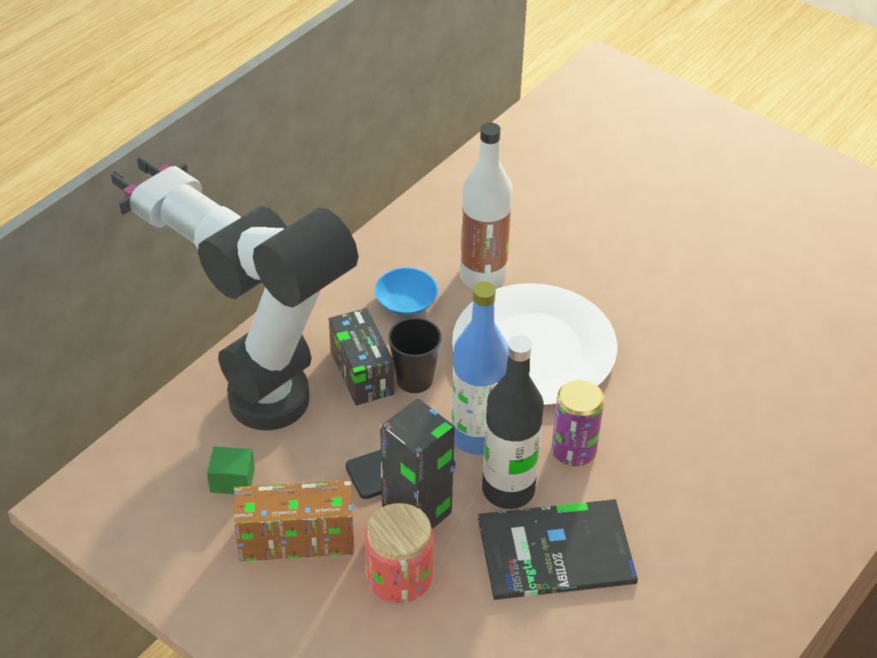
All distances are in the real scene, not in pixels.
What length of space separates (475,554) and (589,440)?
0.231 meters

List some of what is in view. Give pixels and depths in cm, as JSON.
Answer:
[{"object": "bottle", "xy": [513, 432], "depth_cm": 197.2}, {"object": "cup", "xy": [414, 353], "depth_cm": 225.6}]

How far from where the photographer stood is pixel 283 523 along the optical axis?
197.4 cm

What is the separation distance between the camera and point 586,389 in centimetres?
208.8

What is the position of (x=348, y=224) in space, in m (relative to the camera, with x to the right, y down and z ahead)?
(-0.169, -0.196, 2.790)

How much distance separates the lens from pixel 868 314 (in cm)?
236.6

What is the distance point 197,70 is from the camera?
4.229m

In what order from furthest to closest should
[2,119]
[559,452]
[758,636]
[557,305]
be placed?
[2,119], [557,305], [559,452], [758,636]

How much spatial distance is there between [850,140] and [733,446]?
6.953ft

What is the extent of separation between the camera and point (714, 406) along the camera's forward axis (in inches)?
87.80

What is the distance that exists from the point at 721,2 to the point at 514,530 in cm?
285.0

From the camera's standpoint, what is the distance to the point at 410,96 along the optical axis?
275.2 centimetres

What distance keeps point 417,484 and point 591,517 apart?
0.271m

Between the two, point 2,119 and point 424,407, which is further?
point 2,119

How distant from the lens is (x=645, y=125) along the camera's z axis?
8.802 ft

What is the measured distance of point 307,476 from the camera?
2.129m

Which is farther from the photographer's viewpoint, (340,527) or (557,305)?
(557,305)

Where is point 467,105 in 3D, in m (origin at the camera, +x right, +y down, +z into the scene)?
(0.057, -0.440, 2.941)
